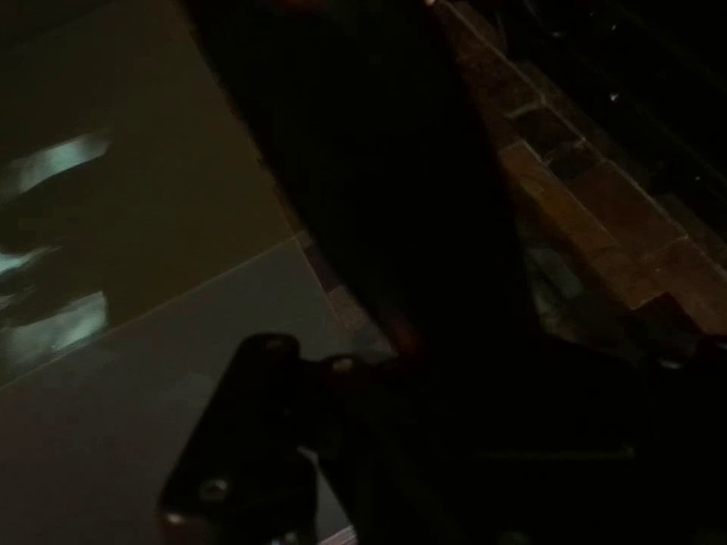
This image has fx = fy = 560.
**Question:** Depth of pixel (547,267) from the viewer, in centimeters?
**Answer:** 47.2 cm

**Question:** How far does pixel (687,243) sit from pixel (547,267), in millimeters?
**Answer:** 115 mm

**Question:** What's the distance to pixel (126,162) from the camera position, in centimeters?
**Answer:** 63.1 cm

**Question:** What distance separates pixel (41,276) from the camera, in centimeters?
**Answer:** 57.0 cm

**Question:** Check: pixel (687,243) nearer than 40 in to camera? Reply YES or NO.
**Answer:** YES

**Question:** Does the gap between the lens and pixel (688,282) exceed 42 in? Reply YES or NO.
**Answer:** NO

